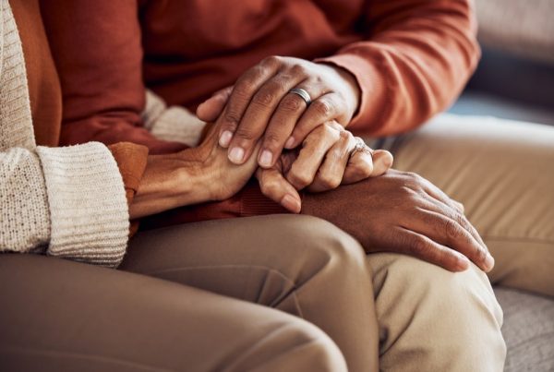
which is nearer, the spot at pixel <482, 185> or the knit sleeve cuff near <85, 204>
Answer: the knit sleeve cuff near <85, 204>
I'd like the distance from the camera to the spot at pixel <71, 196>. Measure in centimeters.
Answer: roughly 89.6 centimeters
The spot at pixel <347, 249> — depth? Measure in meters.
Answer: roughly 0.880 meters
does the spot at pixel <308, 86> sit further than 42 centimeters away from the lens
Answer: yes
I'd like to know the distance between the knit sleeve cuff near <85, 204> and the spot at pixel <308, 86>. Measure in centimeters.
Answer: roughly 27.6 centimeters
